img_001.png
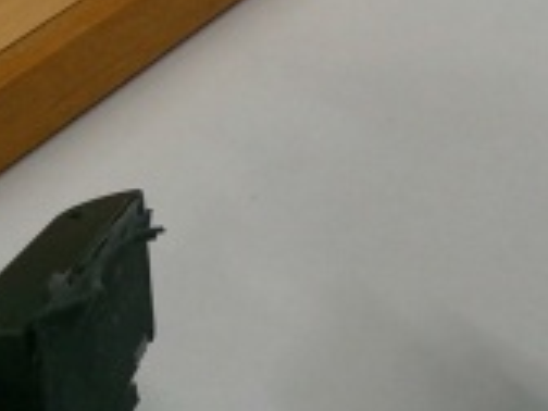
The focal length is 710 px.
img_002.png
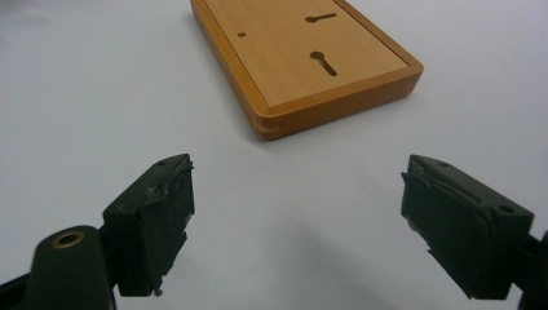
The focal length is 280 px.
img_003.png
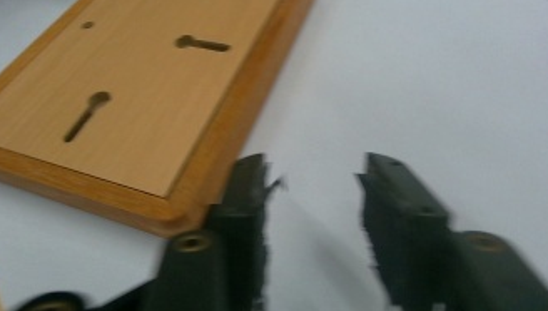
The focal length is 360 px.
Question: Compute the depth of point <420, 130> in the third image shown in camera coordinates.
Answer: The camera is 15.8 cm from point <420, 130> in the third image shown.

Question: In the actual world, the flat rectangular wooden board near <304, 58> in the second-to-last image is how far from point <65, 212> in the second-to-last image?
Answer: They're about 16.6 cm apart.

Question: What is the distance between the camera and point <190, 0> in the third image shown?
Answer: About 19.5 cm from the camera.

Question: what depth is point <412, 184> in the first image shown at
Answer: 15.1 cm or so.

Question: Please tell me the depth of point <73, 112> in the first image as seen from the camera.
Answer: It's about 16.8 cm away.

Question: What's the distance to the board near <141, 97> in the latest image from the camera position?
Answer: The camera is 15.7 cm from the board near <141, 97> in the latest image.

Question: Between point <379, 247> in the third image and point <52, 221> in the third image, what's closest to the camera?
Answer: Point <379, 247> in the third image.

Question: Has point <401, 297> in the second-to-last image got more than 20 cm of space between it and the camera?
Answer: no

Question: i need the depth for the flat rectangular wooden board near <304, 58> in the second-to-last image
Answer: Somewhere near 18.9 cm.

